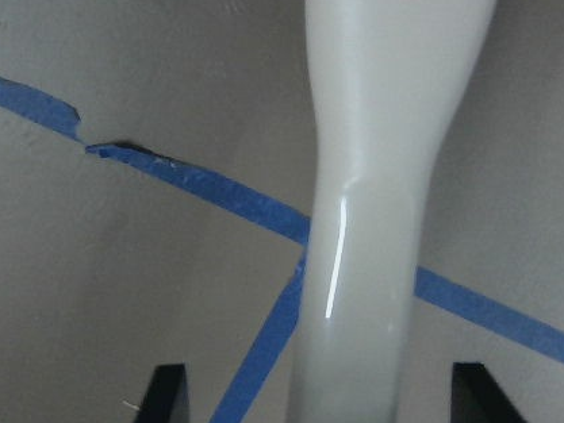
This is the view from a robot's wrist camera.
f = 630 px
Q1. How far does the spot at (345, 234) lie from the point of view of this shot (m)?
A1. About 0.132 m from the camera.

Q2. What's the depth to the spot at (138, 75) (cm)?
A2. That's 17.9 cm.

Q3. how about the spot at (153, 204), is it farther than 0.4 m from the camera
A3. no

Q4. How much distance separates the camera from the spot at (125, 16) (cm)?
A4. The spot at (125, 16) sits about 17.3 cm away.

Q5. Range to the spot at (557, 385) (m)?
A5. 0.212 m, roughly.

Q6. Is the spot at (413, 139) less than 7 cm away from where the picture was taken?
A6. no

